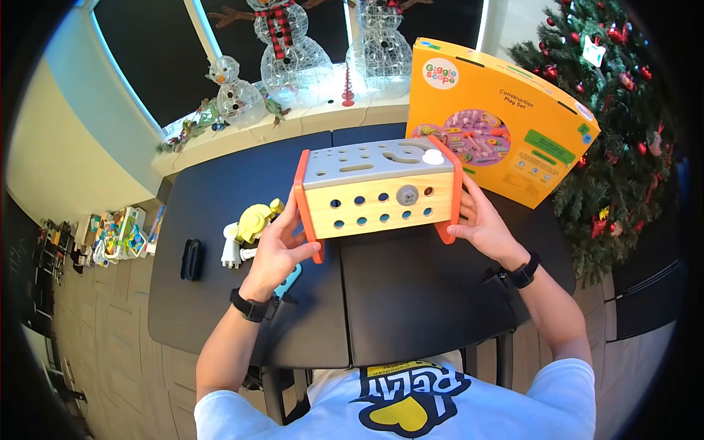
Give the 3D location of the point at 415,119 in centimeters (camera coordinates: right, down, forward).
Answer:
(14.1, -20.0, 42.9)

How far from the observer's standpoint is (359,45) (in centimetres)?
101.6

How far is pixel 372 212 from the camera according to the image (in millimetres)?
340

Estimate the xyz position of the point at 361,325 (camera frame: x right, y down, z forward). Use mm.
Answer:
(24, 209, 389)

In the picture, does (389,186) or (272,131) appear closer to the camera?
(389,186)

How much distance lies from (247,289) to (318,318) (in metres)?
0.171

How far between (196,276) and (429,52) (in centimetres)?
68.5

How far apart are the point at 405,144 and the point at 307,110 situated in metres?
1.117

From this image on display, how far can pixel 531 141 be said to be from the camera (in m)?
0.319

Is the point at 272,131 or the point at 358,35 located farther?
the point at 272,131

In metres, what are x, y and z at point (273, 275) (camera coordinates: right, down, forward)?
(-0.107, 0.086, 0.300)

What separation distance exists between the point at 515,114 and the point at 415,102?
20.1 centimetres

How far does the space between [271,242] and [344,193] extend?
12.8 cm

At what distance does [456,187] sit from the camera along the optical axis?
0.315 meters

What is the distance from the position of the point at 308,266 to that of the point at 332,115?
110.1 centimetres

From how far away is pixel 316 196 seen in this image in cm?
32.4

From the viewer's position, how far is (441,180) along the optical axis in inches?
12.50

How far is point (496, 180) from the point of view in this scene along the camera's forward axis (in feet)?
1.510

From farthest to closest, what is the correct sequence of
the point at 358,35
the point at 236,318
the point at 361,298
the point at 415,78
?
1. the point at 358,35
2. the point at 361,298
3. the point at 415,78
4. the point at 236,318

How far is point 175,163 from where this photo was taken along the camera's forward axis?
1326 mm

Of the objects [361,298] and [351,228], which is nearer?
[351,228]

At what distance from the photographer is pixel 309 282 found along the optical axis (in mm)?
444

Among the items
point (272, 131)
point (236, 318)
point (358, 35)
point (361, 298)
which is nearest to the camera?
point (236, 318)
